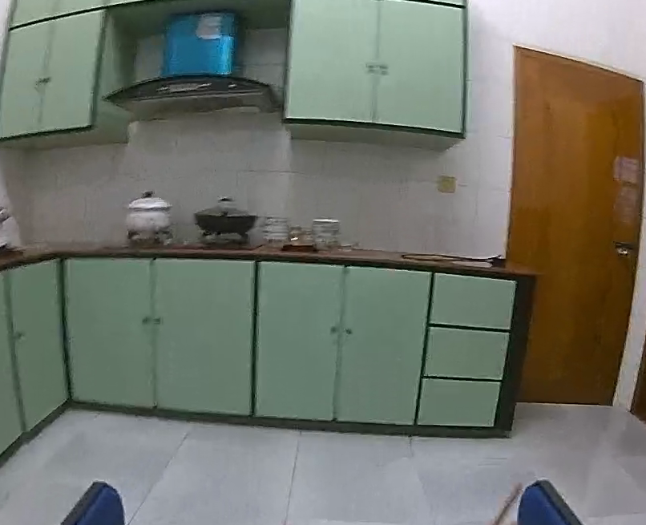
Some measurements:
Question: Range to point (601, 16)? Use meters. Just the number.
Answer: 2.44

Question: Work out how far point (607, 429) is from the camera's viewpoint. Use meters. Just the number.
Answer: 2.23

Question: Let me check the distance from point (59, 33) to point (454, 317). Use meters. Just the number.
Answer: 2.39

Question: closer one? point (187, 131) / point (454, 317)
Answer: point (454, 317)

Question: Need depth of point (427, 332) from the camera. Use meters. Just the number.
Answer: 2.07

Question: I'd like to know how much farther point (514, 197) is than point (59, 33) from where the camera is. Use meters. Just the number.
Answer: 0.47

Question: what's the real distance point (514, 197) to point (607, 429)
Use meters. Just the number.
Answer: 1.36

